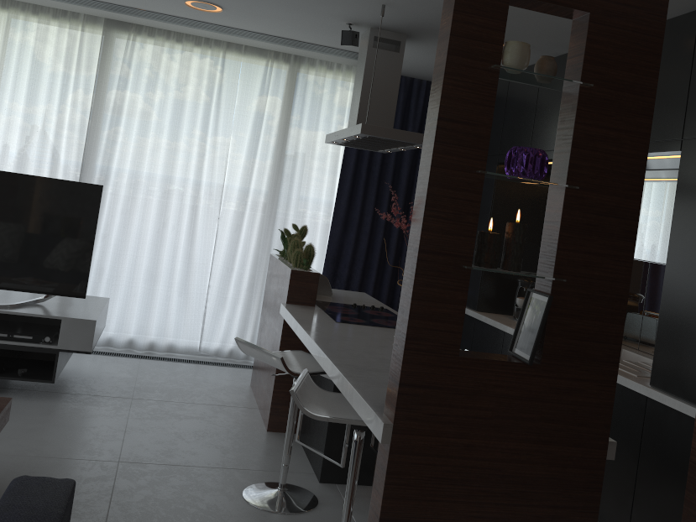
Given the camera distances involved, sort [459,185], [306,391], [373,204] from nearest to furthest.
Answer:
1. [459,185]
2. [306,391]
3. [373,204]

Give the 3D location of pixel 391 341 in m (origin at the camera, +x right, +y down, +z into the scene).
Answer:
(0.21, 0.39, 3.66)

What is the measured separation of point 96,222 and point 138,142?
142 cm

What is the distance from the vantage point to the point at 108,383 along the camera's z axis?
4.99 metres

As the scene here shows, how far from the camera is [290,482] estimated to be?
376 centimetres

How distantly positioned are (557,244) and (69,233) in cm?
323

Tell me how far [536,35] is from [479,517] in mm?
2955

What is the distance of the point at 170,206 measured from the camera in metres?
5.96

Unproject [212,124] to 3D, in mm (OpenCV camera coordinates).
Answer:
(-1098, -1107, 5955)

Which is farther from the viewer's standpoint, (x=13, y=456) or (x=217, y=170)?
(x=217, y=170)

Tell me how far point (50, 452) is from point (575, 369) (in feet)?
8.47

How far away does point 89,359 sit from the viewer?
5.54 meters

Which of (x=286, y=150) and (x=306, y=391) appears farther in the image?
(x=286, y=150)

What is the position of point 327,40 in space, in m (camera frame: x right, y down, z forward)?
(-0.15, -1.60, 5.25)

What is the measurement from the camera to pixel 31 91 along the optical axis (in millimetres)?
5600

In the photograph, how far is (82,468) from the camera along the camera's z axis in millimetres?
3560

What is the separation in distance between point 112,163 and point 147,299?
43.7 inches

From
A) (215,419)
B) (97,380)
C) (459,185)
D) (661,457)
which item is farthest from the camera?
(97,380)

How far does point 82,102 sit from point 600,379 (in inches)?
185

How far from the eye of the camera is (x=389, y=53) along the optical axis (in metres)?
4.71

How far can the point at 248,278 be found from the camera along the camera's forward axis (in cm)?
618

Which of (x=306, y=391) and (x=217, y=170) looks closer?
(x=306, y=391)

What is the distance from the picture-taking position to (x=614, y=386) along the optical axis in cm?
242
